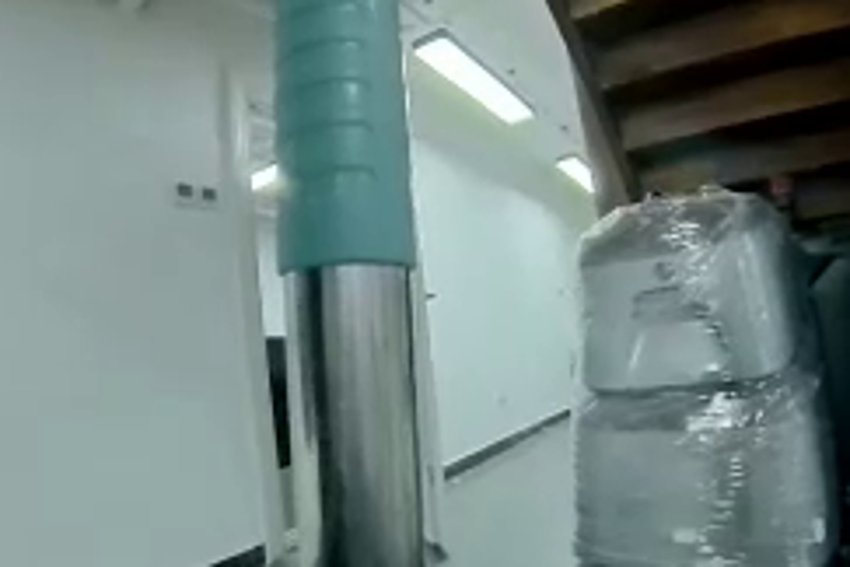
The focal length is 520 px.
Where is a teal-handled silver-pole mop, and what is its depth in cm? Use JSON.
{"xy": [341, 110], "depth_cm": 10.3}
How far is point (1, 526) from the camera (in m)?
1.26
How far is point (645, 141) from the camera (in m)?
1.70
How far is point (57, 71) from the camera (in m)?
1.51
